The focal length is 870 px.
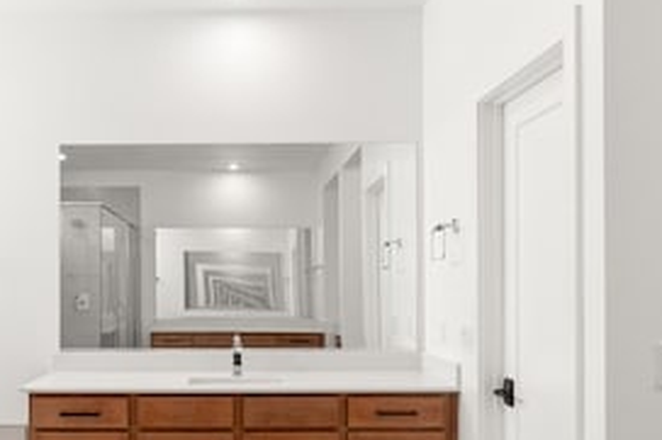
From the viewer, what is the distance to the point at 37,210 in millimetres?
4006

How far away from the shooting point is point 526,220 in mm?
3008

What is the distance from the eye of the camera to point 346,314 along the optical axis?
412 centimetres

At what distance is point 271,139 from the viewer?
4.16 metres

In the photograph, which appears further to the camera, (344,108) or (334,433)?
(344,108)

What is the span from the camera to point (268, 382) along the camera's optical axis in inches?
142

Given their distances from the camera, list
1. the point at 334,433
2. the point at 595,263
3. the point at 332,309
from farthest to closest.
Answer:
1. the point at 332,309
2. the point at 334,433
3. the point at 595,263

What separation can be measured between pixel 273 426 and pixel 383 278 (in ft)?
3.22

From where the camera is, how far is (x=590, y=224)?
225cm

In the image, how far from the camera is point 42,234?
4.00m

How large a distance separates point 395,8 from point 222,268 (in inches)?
56.8

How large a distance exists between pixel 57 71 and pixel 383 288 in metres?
1.83

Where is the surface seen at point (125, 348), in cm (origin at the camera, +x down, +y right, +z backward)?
(61, -98, -401)

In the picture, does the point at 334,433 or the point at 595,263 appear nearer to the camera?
the point at 595,263

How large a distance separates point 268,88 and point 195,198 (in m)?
0.62

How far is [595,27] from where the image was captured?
226 centimetres

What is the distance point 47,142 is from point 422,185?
1757 millimetres

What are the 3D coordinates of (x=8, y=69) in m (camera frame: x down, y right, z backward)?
(-0.71, -1.52, -4.03)

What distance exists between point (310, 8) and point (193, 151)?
2.77 feet

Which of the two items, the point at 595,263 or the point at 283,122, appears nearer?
the point at 595,263

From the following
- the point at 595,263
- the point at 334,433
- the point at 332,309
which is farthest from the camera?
the point at 332,309

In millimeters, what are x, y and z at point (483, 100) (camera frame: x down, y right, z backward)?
(-416, 529, -3256)

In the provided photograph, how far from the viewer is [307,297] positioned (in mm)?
4146
